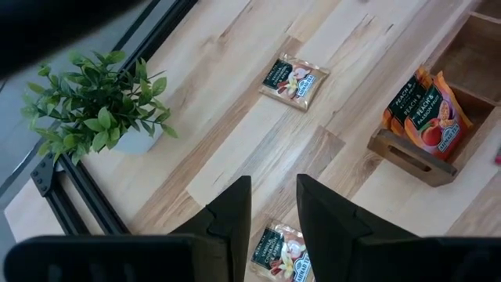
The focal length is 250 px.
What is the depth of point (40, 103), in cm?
28.1
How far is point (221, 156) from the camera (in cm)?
35.4
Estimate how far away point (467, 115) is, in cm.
25.2
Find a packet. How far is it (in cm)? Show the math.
Position in the image: (294, 78)
Opposite edges: (284, 103), (303, 60)
Apparent size = sqrt((303 - 284)^2 + (103 - 60)^2) = 47 px
Physical size ≈ 6.6 cm
Depth = focal length * physical size / apparent size = 250 * 6.6 / 47 = 35.1 cm
